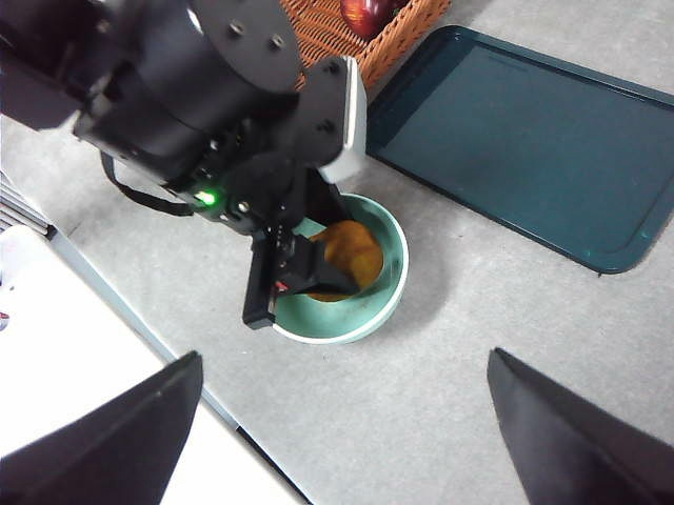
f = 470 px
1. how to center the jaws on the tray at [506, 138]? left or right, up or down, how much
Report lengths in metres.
right 0.137, then up 0.015
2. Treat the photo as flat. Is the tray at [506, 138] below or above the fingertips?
above
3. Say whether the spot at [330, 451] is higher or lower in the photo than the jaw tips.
lower
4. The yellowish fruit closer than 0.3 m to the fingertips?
yes
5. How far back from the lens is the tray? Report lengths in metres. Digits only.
0.408
